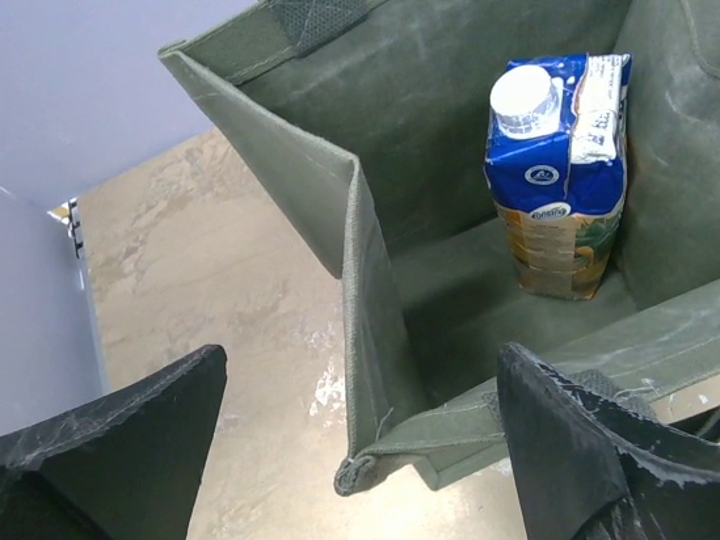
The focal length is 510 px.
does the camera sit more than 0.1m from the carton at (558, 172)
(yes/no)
yes
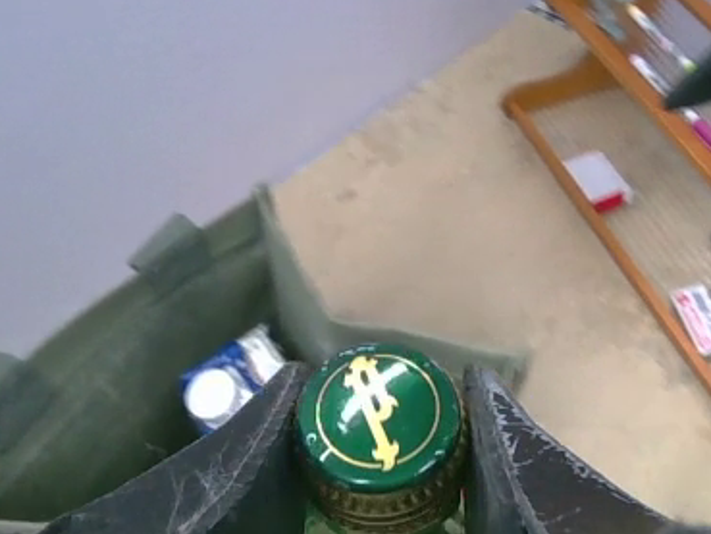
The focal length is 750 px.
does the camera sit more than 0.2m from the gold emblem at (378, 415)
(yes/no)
no
